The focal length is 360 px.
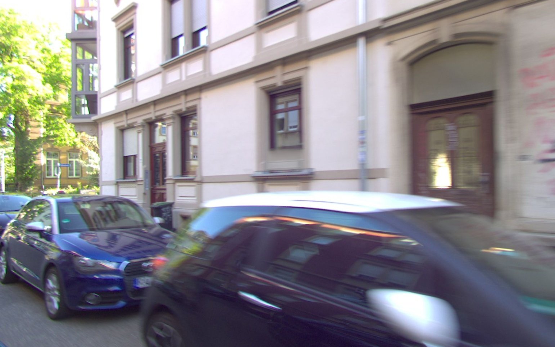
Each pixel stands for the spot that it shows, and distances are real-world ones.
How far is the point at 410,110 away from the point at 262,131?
132 inches

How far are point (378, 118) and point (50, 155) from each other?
4632cm

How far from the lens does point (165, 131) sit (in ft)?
35.0

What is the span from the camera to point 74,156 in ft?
145

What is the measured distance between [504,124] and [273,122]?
4.63m

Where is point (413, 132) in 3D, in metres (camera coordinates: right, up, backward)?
(2.22, 0.64, -5.78)

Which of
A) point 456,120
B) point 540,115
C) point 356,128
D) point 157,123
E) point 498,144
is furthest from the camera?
point 157,123

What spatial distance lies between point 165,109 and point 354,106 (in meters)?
6.40

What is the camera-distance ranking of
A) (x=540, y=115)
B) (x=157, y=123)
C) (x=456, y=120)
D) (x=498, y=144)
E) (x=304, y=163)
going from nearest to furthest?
(x=540, y=115) < (x=498, y=144) < (x=456, y=120) < (x=304, y=163) < (x=157, y=123)

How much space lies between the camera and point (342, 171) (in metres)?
6.53

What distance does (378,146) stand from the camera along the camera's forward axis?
6026mm

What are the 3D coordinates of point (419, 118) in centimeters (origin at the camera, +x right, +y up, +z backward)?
(227, 85, -566)

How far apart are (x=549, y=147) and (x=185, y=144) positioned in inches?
345

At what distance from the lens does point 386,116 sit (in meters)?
5.92

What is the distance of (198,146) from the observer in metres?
11.0

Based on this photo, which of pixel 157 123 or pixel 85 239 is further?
pixel 157 123

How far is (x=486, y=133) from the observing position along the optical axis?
16.6 feet

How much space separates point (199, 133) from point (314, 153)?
3837mm

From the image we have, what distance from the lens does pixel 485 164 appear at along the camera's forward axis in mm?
5120

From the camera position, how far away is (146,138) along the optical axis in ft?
38.7

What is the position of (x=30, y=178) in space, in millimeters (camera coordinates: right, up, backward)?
(-25582, -516, -37979)

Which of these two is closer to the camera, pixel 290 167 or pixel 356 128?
pixel 356 128

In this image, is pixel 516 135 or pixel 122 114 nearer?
pixel 516 135
